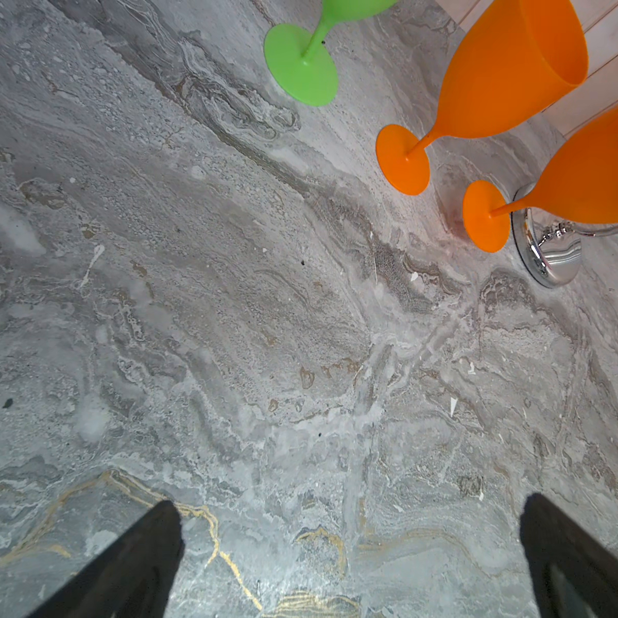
If you scanned the image starting at its right edge, which would you reach last, the orange goblet seen at (x=519, y=61) or the green goblet seen at (x=299, y=63)? -> The green goblet
Someone named the side of the green goblet seen at (x=299, y=63) that the orange goblet seen at (x=519, y=61) is on and got it right. Which side did they name, right or left? -> Right
